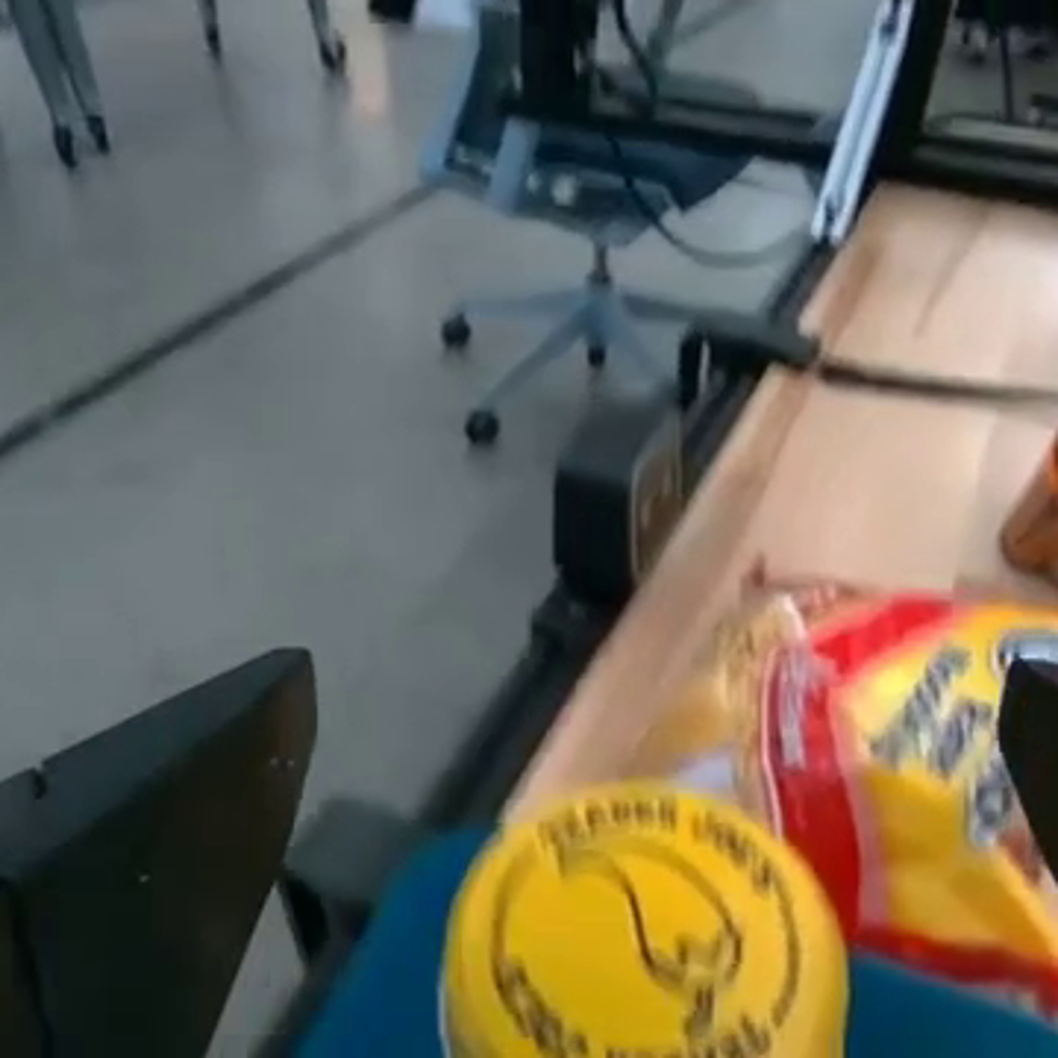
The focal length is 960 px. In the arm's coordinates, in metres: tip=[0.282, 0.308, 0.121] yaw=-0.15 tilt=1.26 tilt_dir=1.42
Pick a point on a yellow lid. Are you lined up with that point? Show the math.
Yellow lid: at (677, 912)
Where the gripper would land, going straight down: (660, 788)
Gap right in the picture ≈ 0.001 m
Gap up in the picture ≈ -0.017 m
Picture right, in the arm's axes = (cos(yaw), sin(yaw)) = (cos(-0.15), sin(-0.15)) = (0.989, -0.149)
Picture up, in the arm's axes = (-sin(yaw), cos(yaw)) = (0.149, 0.989)
Move = gap right × picture right + gap up × picture up = 0.001 × (0.989, -0.149) + (-0.017) × (0.149, 0.989) = (-0.002, -0.017) m
New position = tip + move = (0.282, 0.308) + (-0.002, -0.017) = (0.280, 0.291) m
Length of the move = √((-0.002)² + (-0.017)²) = 0.017 m
Lined up (within 0.02 m)? 0.017 < 0.02, so yes
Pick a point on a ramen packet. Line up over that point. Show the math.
Ramen packet: at (827, 724)
Where the gripper would land, going straight down: (660, 788)
Gap right in the picture ≈ 0.042 m
Gap up in the picture ≈ 0.059 m
Picture right, in the arm's axes = (cos(yaw), sin(yaw)) = (cos(-0.15), sin(-0.15)) = (0.989, -0.149)
Picture up, in the arm's axes = (-sin(yaw), cos(yaw)) = (0.149, 0.989)
Move = gap right × picture right + gap up × picture up = 0.042 × (0.989, -0.149) + 0.059 × (0.149, 0.989) = (0.050, 0.052) m
New position = tip + move = (0.282, 0.308) + (0.050, 0.052) = (0.332, 0.360) m
Length of the move = √(0.050² + 0.052²) = 0.072 m
Lined up before moving (within 0.02 m)? 0.072 ≥ 0.02, so no
